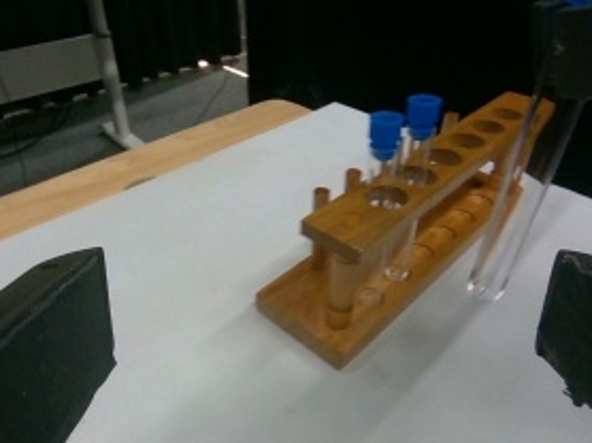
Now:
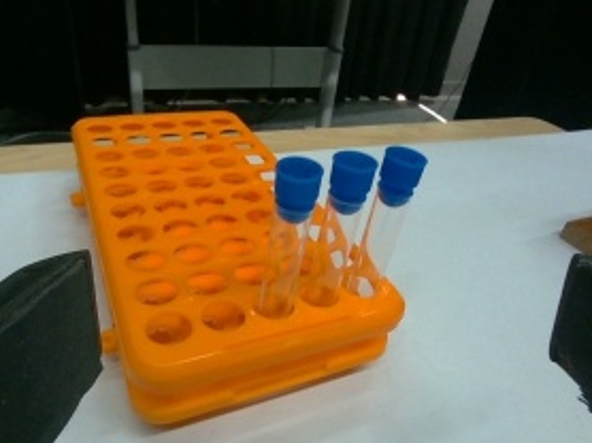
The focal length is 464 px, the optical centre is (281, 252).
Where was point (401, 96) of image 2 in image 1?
[203, 62]
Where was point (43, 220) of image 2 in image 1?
out of view
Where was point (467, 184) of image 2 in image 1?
[152, 255]
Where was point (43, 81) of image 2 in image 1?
out of view
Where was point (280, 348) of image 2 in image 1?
out of view
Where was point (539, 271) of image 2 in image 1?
[217, 395]
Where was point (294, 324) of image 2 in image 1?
out of view
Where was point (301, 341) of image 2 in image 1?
out of view
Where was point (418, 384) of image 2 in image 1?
out of view
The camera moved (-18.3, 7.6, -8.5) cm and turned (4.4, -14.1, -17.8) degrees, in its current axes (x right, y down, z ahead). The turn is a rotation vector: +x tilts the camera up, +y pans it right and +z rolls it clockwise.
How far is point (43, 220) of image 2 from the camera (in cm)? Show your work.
Match in image 1: out of view, so can't triangulate
Depth by eye ≈ 31.1 cm
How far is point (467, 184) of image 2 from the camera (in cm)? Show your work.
Match in image 1: (152, 255)
Lens distortion: small
Without the rotation = (152, 255) rotated by (-4.4, 14.1, 17.8) degrees = (267, 269)
Parallax in x = 267 - 467 = -200 px
Pixels from centre = 267 - 281 = -14 px
Depth = (focal length * move right - pixels from centre * move ahead) / parallax = (464 * (-18.3) - (-14) * (-8.5)) / (-200) = (-8491.2 - 119) / (-200) = -8610.2 / (-200) = 43.1 cm
